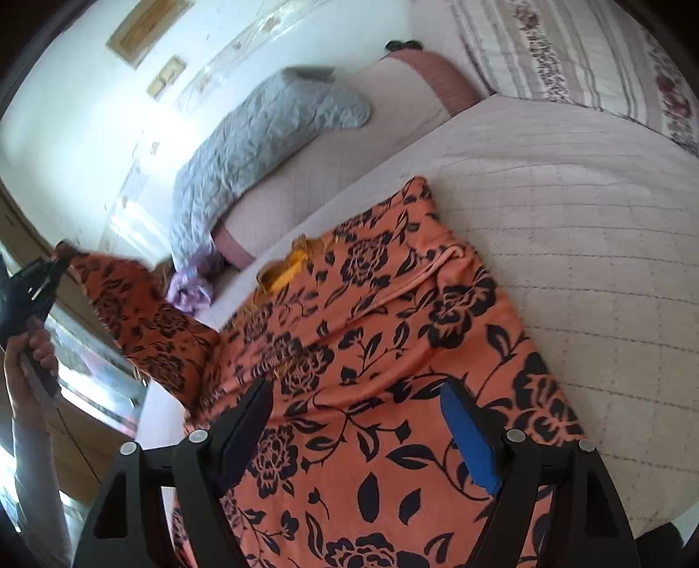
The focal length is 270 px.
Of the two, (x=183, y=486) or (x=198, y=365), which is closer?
(x=183, y=486)

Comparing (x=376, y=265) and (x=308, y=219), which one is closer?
(x=376, y=265)

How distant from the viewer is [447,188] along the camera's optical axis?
30.9 cm

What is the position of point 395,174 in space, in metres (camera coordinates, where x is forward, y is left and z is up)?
(0.436, -0.074, 0.237)

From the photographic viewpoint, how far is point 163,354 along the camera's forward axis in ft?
1.200

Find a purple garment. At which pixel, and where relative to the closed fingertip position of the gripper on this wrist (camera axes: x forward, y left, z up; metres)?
(192, 293), offset (0.527, 0.453, 0.075)

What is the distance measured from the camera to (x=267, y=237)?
64.4 cm

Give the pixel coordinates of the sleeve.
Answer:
(149, 323)

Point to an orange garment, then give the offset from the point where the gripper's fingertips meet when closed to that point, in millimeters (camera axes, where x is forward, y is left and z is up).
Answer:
(371, 341), offset (108, -15, 6)

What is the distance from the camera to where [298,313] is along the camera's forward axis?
0.328m

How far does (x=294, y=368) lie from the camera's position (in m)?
0.278

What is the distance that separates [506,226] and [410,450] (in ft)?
0.684

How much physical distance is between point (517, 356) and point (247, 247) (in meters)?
0.677

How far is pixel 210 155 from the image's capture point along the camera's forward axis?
0.552 metres

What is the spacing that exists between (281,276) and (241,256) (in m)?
0.323

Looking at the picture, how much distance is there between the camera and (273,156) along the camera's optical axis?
0.491 meters

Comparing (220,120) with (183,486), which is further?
(220,120)

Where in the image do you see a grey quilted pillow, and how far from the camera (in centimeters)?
(262,131), 45.3 centimeters

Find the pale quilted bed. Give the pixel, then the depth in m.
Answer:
(568, 210), 0.175 m

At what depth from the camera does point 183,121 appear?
0.620m

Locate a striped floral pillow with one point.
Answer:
[590,57]

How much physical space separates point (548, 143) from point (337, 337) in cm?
36.8

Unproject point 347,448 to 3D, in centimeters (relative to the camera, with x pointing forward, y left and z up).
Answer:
(17.6, 0.5, -10.2)
